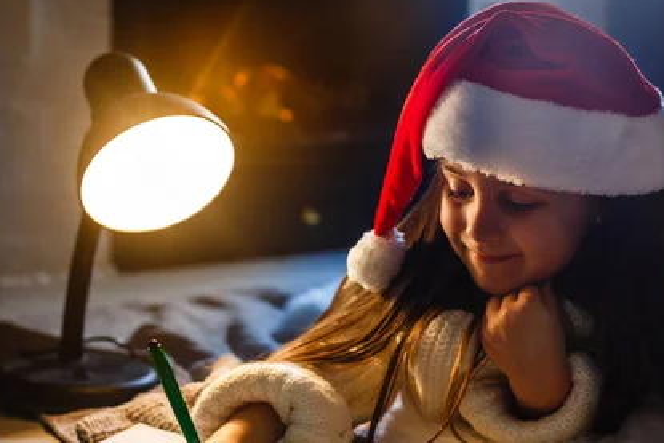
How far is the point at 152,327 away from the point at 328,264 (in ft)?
2.70

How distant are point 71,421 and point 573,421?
0.55m

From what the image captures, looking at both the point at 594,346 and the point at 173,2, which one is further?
the point at 173,2

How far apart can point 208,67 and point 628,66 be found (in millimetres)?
1445

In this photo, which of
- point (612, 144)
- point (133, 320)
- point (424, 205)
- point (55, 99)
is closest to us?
point (612, 144)

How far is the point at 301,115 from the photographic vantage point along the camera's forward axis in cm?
255

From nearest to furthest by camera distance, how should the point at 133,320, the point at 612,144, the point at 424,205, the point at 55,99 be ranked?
1. the point at 612,144
2. the point at 424,205
3. the point at 133,320
4. the point at 55,99

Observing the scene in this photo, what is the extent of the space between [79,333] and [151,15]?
103 cm

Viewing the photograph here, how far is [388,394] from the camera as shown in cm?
113

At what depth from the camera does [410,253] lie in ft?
3.86

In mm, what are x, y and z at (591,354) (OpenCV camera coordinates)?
(242, 124, 1107)

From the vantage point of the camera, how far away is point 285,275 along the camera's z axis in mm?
2339

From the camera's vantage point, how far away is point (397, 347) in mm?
1127

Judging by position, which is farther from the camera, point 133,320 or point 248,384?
point 133,320

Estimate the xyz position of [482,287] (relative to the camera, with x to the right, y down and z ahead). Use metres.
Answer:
(0.14, 0.06, 1.10)

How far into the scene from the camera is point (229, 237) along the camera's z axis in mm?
2477

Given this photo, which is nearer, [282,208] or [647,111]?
[647,111]

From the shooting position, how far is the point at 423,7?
263 cm

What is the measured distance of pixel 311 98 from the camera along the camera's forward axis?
2.56 m

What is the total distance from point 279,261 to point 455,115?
1.52 m

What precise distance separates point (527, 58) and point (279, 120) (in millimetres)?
1519

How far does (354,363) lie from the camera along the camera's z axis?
114 cm

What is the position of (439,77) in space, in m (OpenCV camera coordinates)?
(0.09, -0.12, 1.03)
